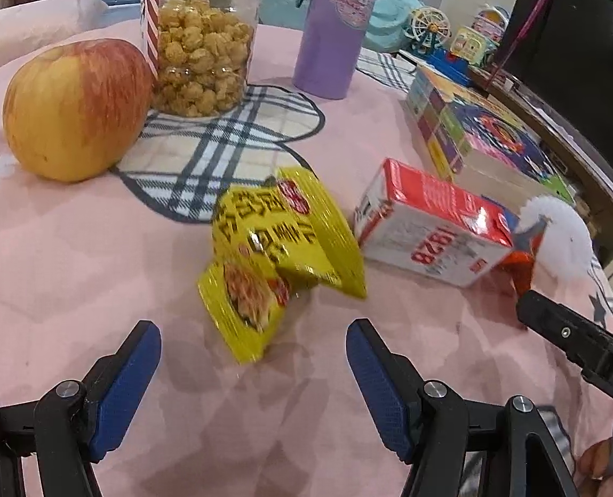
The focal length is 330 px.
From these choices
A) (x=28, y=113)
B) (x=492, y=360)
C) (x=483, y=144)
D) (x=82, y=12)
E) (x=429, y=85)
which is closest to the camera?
(x=28, y=113)

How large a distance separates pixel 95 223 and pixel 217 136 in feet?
0.36

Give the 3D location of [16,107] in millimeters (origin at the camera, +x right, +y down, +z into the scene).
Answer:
(-139, -71, 104)

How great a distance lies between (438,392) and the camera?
0.253 feet

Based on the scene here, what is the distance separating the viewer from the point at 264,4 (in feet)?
5.25

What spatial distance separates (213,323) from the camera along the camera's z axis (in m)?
0.13

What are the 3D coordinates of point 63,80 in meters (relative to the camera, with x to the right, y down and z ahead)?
(-0.110, -0.080, 0.107)

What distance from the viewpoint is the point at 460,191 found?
16.8 centimetres

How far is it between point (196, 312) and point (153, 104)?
0.610ft

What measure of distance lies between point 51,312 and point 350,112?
0.30 m

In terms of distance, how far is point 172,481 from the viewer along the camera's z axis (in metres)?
0.09

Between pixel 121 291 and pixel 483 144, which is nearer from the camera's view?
pixel 121 291

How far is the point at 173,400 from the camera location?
0.10 meters

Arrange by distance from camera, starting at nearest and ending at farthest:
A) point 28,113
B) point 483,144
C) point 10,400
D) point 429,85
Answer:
point 10,400
point 28,113
point 483,144
point 429,85

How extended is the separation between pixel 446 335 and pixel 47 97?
23.5 cm

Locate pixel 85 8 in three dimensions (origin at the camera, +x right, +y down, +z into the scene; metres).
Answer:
(-0.978, -1.145, 0.967)

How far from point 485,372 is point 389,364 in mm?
105

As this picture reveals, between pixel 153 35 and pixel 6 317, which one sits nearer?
pixel 6 317

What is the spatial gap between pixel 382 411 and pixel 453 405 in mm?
21

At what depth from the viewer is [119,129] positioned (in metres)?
0.14

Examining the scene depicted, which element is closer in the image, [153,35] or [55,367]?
[55,367]

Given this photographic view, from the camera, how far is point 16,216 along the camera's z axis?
12.4 cm

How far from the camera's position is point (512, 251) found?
171mm
